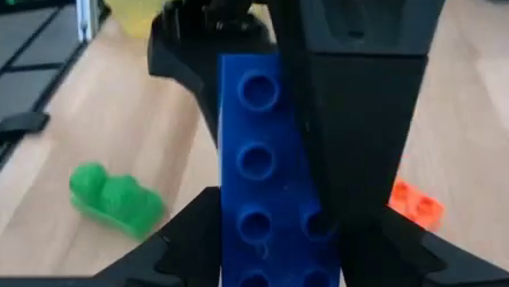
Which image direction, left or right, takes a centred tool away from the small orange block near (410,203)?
left
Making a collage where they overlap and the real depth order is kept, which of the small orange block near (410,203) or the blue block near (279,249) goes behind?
the small orange block
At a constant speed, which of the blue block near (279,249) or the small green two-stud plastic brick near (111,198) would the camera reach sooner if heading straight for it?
the blue block
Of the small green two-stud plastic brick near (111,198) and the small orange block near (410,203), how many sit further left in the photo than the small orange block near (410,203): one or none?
one
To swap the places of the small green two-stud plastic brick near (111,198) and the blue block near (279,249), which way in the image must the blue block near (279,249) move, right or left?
left
